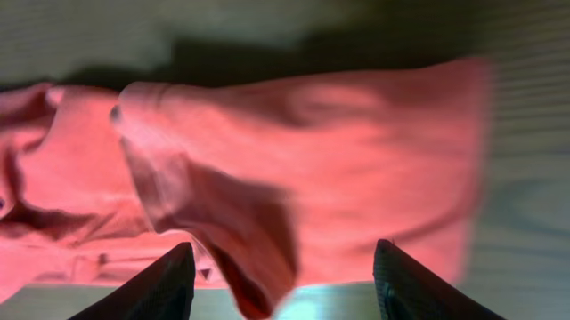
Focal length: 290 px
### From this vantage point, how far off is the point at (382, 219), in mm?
179 millimetres from the camera.

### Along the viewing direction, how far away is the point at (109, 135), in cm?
It's about 16.4 centimetres away.

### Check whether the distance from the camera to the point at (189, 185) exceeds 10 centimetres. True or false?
true

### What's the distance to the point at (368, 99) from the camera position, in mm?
144 millimetres, roughly.

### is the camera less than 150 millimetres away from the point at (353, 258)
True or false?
false

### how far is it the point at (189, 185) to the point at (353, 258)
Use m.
~0.117 metres

